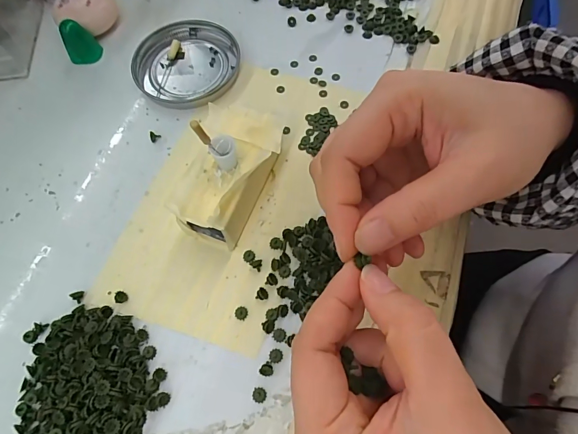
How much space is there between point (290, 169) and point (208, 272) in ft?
0.279

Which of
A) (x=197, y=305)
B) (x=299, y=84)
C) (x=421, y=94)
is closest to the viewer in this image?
(x=421, y=94)

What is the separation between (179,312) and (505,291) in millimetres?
270

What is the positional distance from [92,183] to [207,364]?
144mm

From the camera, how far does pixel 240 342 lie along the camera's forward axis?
0.692 ft

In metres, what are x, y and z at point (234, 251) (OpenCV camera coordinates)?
(-0.033, 0.021, 0.232)

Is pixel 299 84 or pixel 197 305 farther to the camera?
pixel 299 84

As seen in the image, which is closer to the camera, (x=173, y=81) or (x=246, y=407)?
(x=246, y=407)

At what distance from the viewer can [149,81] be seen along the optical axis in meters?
0.287

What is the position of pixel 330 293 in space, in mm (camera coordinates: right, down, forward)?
(16, 31, 153)

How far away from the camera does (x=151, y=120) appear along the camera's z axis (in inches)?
10.85

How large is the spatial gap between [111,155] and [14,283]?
9.9 centimetres

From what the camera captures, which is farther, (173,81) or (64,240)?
(173,81)

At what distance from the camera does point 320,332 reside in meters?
0.147

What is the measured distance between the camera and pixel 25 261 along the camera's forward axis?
0.236 meters

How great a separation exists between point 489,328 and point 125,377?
0.925ft

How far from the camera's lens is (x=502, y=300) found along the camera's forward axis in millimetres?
325

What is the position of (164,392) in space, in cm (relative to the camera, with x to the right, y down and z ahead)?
(-6.5, 9.2, 20.0)

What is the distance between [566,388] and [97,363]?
0.237 m

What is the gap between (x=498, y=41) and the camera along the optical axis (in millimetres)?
200

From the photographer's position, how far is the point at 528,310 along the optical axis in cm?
30.5

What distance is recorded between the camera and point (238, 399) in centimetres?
19.9

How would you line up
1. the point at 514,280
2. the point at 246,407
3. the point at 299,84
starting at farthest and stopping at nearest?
the point at 514,280
the point at 299,84
the point at 246,407
